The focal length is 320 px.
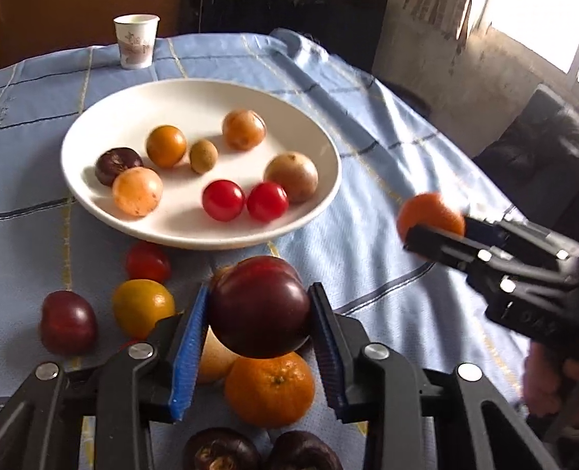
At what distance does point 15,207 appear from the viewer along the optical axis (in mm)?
202

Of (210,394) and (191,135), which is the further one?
(191,135)

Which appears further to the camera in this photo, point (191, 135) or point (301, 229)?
point (191, 135)

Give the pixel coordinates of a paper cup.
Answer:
[136,39]

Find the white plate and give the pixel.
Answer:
[108,204]

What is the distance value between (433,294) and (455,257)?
0.361 feet

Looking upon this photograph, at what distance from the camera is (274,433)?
157 mm

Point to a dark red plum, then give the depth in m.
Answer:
[260, 310], 0.100 m

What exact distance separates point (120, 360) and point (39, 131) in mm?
354

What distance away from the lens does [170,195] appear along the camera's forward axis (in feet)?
0.810

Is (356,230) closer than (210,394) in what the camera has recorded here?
No

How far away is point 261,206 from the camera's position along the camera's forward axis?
0.236 metres

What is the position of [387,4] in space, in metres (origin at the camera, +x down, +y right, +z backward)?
(-1.231, 0.577, -1.336)

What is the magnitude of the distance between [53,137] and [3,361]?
25.3cm

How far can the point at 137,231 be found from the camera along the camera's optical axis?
0.180 meters

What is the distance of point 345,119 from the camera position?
40.9 centimetres

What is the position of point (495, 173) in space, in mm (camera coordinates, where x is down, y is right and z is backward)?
(-224, 827, -1055)

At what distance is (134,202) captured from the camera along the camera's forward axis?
0.676 feet

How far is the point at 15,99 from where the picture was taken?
0.989 ft

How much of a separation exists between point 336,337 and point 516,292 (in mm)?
95
